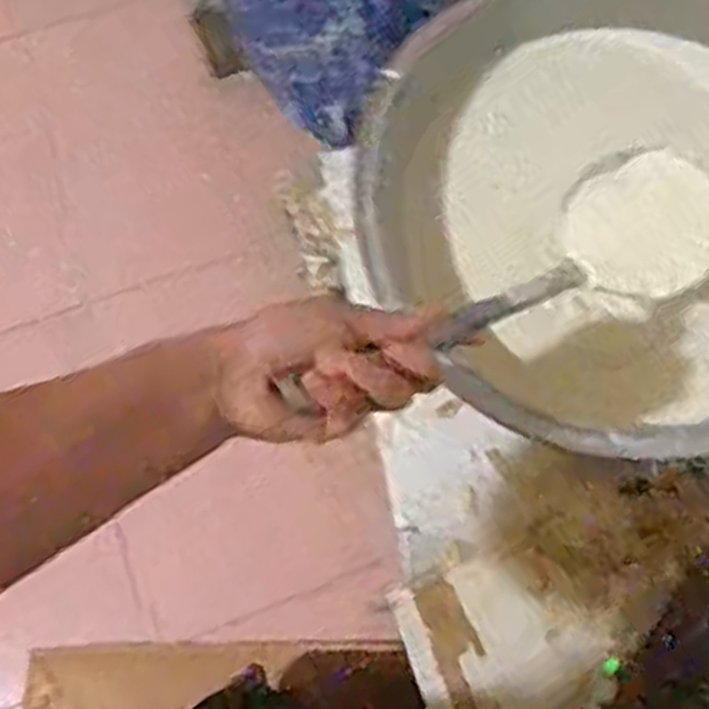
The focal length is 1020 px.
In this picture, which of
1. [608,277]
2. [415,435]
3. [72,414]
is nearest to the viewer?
[72,414]

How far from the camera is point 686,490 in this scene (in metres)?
0.741

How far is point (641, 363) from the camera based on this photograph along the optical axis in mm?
730

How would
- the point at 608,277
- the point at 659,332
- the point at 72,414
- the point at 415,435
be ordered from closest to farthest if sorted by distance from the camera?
the point at 72,414
the point at 608,277
the point at 659,332
the point at 415,435

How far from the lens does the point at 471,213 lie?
2.763ft

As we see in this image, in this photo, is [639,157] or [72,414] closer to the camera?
[72,414]

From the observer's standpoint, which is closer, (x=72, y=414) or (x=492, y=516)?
(x=72, y=414)

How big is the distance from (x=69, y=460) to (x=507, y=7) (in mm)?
519

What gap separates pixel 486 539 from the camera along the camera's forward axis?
78.1 cm

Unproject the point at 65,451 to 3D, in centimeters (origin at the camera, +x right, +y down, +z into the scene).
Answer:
(-12.2, 4.0, 45.5)

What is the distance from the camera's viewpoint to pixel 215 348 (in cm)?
47.7

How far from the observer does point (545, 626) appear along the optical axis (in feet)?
2.496

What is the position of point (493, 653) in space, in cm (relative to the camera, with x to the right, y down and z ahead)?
(10.3, 21.8, 76.8)

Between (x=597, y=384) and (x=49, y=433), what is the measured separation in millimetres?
414

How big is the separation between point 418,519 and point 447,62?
0.363 metres

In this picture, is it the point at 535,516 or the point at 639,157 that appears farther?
the point at 535,516

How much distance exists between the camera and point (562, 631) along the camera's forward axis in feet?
2.480

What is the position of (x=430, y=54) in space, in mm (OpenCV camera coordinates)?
(61, -244, 812)

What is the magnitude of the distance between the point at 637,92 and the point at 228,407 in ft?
1.544

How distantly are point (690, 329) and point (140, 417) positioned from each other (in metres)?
0.430

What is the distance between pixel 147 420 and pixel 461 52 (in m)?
0.472

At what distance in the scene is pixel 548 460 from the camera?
30.42 inches

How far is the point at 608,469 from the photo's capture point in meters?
0.762
